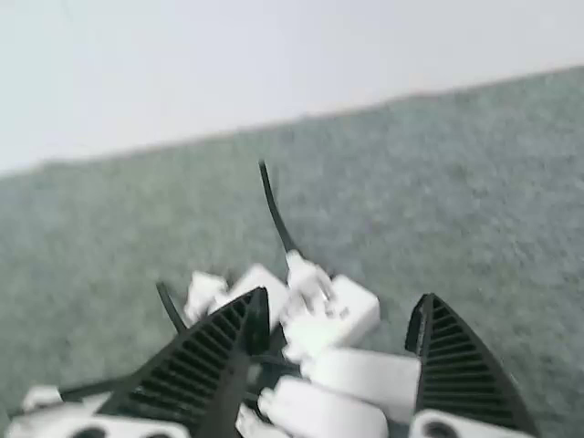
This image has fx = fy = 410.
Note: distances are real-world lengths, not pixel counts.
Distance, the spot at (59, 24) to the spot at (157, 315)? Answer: 0.315 m
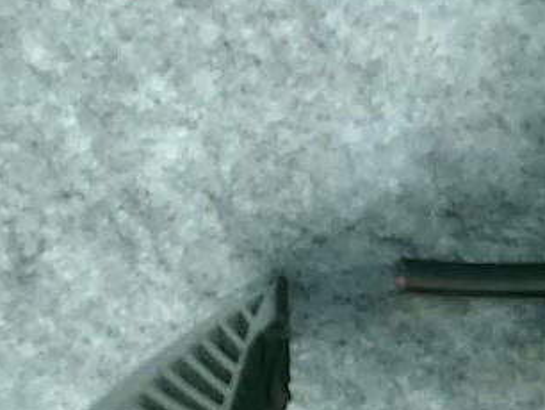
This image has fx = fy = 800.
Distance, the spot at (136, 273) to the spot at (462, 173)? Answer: 0.067 m
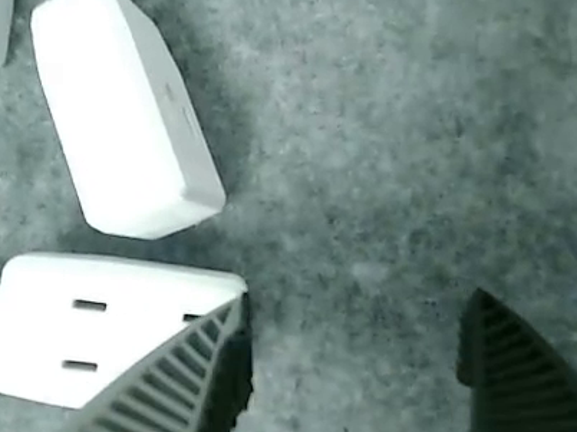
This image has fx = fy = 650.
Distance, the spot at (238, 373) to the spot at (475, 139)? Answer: 0.078 m
